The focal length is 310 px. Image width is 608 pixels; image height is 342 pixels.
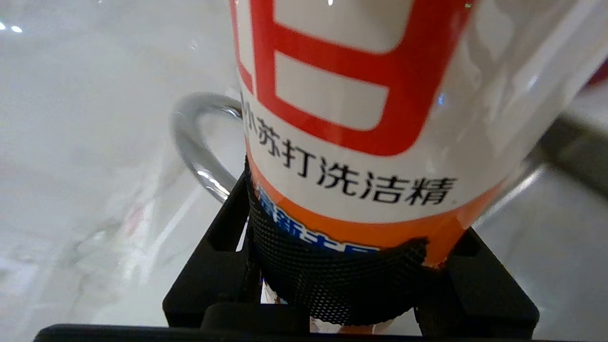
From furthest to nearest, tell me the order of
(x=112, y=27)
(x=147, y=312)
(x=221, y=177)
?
(x=147, y=312) > (x=112, y=27) > (x=221, y=177)

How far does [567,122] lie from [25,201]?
785 mm

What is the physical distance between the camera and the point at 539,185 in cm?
53.6

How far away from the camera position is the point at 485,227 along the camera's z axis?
578mm

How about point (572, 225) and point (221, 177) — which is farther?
point (572, 225)

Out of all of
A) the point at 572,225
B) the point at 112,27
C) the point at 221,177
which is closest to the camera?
the point at 221,177

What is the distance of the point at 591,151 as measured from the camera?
1.382 ft

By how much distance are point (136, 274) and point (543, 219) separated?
2.435 feet

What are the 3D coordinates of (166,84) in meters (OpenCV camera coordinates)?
(-0.188, -0.124, 0.418)

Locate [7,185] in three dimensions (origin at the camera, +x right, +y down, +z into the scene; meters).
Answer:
(-0.432, 0.013, 0.445)

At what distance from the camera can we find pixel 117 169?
466mm

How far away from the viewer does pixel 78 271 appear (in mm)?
554

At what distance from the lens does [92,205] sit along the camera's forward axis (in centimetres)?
48.9

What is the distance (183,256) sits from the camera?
0.595 m

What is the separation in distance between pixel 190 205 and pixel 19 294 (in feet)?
1.159

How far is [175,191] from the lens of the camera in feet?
1.685

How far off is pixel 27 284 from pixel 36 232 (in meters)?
0.126

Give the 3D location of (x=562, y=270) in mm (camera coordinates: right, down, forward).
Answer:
(398, 146, 474)

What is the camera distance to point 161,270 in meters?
0.604

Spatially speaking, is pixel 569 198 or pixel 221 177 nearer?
pixel 221 177

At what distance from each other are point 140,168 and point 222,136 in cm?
13.5

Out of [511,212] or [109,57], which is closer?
[109,57]

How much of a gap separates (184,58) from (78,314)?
56.2cm
